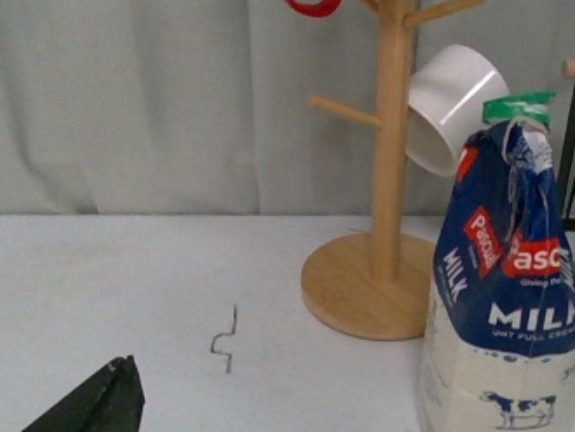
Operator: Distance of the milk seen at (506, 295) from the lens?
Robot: 30.1 cm
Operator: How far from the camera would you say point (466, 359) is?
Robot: 33.0 cm
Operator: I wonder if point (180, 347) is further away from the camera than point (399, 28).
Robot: yes
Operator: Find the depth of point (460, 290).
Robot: 33.5 cm
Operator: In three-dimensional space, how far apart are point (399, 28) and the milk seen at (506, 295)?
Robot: 19.3 cm
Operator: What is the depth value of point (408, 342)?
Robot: 48.4 cm
